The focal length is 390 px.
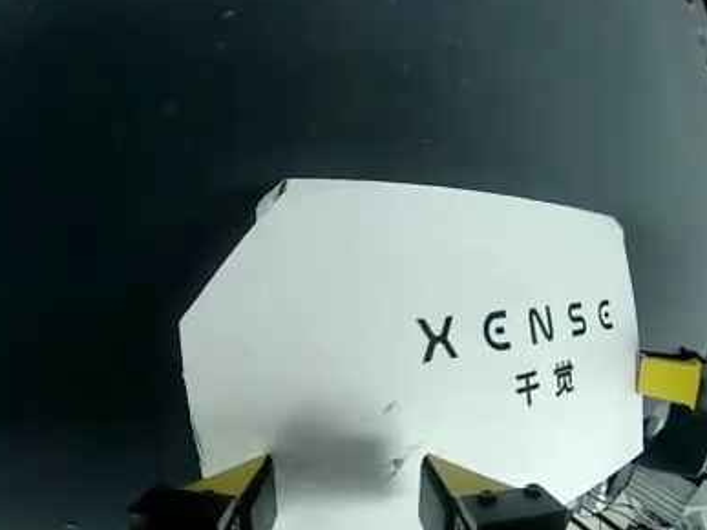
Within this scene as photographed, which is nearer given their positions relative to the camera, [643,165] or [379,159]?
[379,159]

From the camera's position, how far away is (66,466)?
126mm

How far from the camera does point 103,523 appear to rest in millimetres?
133

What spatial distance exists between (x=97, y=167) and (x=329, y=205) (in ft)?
0.318

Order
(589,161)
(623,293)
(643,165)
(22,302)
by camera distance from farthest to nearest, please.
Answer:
(643,165) → (589,161) → (623,293) → (22,302)

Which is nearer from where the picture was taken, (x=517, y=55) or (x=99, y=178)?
(x=99, y=178)

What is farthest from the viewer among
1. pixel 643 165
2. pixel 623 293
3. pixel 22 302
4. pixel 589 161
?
pixel 643 165

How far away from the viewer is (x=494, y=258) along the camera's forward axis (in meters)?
0.154

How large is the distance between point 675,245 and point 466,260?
1.131 feet

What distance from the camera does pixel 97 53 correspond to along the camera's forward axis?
0.121m

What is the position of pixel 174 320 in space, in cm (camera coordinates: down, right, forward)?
(2.1, -7.4, 14.6)

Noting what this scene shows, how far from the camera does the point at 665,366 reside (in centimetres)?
16.3

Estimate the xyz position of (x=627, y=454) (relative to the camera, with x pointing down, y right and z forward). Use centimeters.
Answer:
(11.1, 17.6, 17.6)

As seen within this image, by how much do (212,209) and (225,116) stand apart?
0.132 feet

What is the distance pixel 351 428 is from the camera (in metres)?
0.123

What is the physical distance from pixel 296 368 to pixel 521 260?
10.7 centimetres

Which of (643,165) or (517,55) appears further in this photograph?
(643,165)

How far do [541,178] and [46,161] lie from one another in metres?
0.259

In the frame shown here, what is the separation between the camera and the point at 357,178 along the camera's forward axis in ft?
0.560

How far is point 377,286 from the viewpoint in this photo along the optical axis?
0.438 feet

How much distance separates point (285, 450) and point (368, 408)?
32mm

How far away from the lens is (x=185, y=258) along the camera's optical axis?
146 mm

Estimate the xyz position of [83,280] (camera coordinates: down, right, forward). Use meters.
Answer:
(0.002, -0.110, 0.130)
